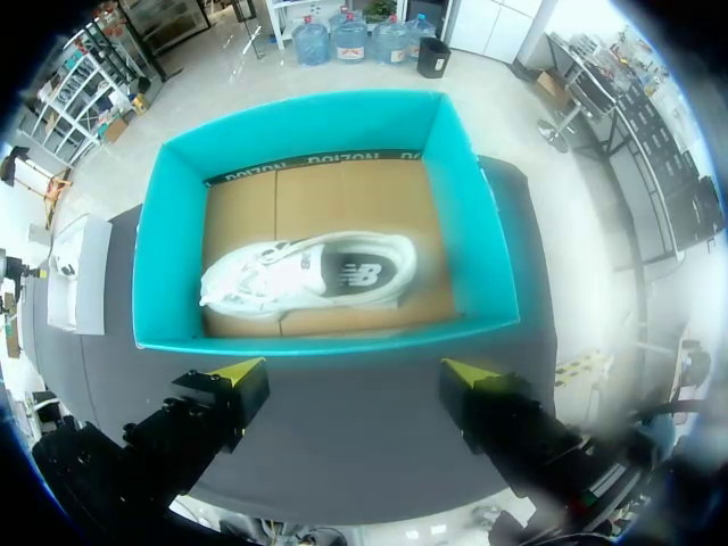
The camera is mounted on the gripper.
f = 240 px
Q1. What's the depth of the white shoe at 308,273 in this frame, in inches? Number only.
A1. 9.1

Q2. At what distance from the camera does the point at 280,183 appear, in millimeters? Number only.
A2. 362

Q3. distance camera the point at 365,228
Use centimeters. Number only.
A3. 34.9

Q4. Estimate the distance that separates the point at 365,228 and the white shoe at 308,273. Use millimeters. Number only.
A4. 149

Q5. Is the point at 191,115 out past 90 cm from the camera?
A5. yes

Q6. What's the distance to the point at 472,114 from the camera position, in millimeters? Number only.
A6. 1274

